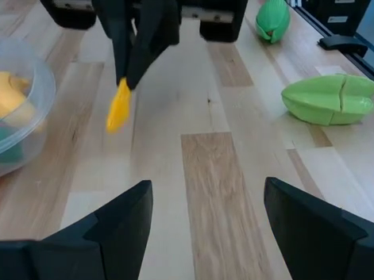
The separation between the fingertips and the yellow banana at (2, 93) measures 212 mm.
